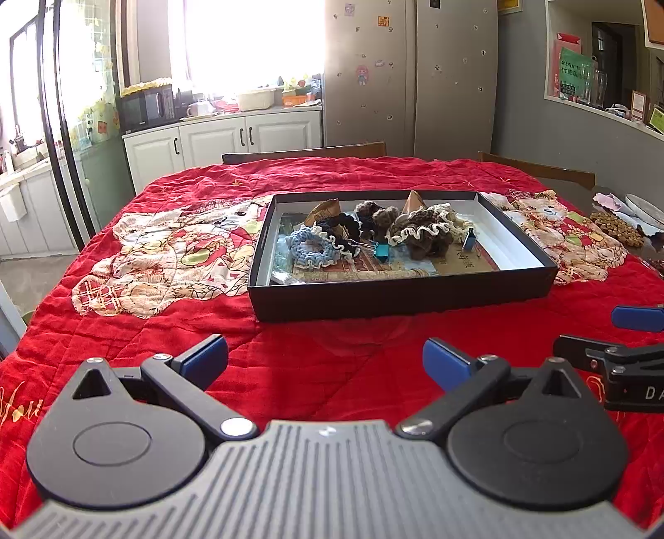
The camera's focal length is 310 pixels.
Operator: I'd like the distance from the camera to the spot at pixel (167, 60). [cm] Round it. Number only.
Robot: 169
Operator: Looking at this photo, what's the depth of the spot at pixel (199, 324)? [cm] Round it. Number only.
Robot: 27
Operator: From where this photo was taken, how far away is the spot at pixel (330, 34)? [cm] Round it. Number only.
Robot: 114
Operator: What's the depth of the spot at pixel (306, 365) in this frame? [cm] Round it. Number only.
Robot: 24
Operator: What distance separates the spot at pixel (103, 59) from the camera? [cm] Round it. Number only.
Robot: 137
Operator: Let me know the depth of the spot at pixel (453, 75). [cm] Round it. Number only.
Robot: 125
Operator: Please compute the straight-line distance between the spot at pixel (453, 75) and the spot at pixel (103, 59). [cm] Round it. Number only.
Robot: 228
